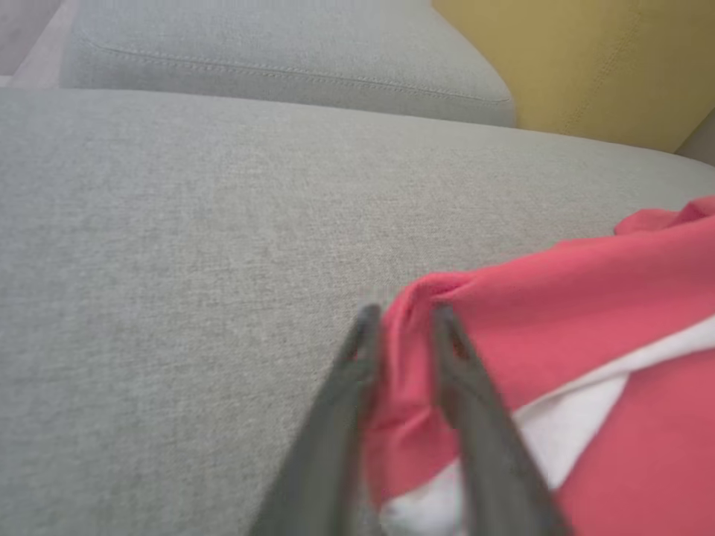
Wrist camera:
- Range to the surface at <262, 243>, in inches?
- Looks like 6.3 inches.
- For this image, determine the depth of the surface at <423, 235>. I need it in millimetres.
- Looks like 182 millimetres.
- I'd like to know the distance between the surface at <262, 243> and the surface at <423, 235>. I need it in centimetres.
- That's roughly 7.6 centimetres.
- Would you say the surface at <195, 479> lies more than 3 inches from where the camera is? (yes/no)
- Yes
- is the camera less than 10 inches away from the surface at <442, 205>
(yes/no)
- Yes
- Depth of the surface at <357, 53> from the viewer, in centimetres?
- 43.6 centimetres or so.
